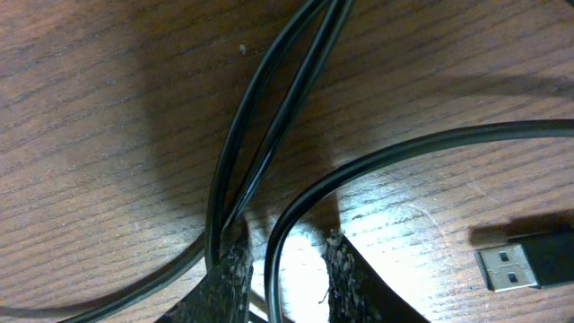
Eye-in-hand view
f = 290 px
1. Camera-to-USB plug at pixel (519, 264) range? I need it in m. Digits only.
0.087
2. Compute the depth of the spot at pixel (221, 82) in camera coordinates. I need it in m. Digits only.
0.078
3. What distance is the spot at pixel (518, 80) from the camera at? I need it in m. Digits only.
0.077
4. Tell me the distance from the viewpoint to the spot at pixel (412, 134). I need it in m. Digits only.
0.083
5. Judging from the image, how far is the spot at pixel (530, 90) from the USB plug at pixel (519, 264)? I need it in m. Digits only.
0.051
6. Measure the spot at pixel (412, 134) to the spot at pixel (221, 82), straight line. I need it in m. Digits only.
0.055
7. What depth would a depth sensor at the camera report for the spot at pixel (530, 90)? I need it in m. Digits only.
0.078
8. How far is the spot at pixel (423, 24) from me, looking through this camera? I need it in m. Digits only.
0.072
